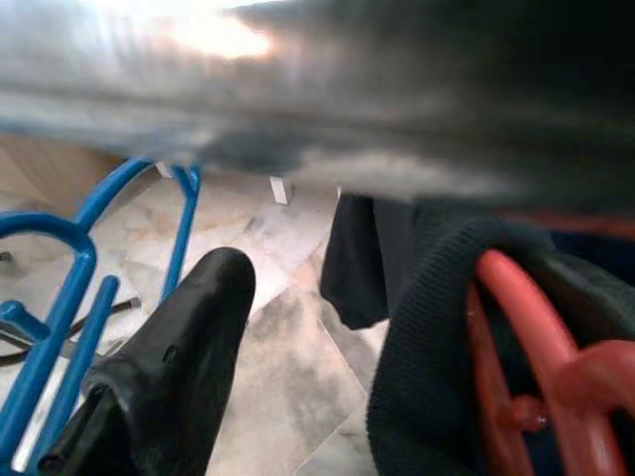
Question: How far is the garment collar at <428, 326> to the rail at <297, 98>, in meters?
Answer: Roughly 0.051 m in a straight line.

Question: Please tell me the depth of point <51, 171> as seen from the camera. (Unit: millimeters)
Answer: Around 1054 mm.

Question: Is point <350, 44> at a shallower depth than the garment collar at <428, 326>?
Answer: yes

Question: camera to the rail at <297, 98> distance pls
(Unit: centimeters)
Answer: Maybe 6.7 cm.

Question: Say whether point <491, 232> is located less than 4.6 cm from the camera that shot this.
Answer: no

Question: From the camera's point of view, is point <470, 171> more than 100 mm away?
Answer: no

